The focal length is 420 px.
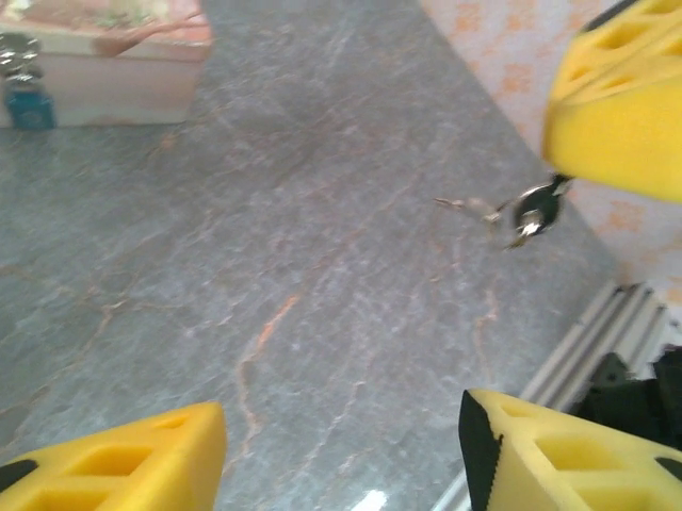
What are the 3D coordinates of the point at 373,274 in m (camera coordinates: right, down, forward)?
(0.035, 0.016, 0.391)

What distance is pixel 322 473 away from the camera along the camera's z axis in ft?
0.940

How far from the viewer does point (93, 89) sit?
0.289 m

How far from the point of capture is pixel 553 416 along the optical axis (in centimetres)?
7.6

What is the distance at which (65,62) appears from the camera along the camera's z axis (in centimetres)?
26.1

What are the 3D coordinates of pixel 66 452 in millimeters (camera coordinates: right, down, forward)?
(-45, 33, 69)

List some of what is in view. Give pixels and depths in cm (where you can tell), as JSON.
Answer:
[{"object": "key", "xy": [540, 209]}, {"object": "padlock", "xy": [29, 106], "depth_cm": 27.2}]

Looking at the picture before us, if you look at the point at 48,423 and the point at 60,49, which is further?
the point at 60,49

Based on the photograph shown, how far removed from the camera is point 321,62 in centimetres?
50.6

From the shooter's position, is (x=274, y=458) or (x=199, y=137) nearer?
(x=274, y=458)

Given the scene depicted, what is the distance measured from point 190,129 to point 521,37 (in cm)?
58.5

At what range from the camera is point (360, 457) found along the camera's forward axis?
0.305m

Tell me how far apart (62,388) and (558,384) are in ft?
1.490

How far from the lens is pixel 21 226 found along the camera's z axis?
0.265 m

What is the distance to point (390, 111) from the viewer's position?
52.9 centimetres

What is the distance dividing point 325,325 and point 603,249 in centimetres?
52.3

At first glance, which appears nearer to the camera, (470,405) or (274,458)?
(470,405)

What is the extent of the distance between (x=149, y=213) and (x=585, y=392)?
0.480 metres
